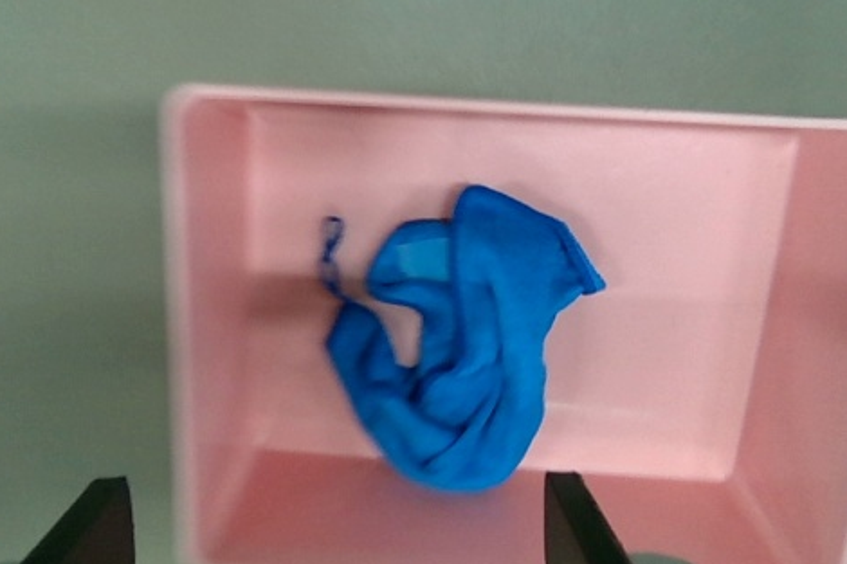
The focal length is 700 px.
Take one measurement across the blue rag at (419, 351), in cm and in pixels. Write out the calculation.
Physical size ≈ 16.1 cm
Endpoints: (377, 443), (493, 191)
Apparent size = √((493 - 377)² + (443 - 191)²) = 277 px
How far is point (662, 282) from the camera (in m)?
0.40
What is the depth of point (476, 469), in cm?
39.6
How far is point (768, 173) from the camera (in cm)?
37.8
